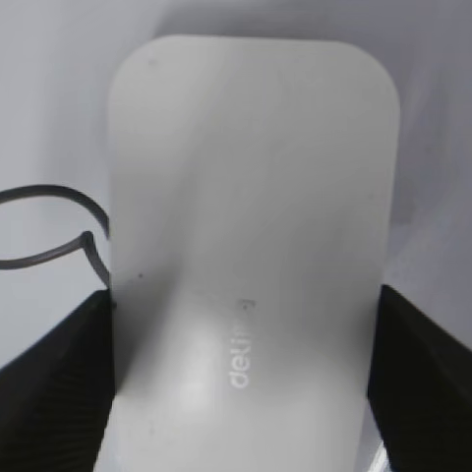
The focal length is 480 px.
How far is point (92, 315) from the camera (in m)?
0.100
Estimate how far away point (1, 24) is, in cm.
13.7
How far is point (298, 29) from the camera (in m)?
0.133
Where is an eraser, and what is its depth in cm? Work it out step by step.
Pixel: (253, 196)
Opposite edges: (111, 253), (384, 255)
Size in pixels = √((384 − 111)² + (255 − 253)²) = 273 px
Physical size ≈ 6.2 cm
Depth = focal length × physical size ÷ size in pixels = 480 × 6.2 ÷ 273 = 10.9 cm
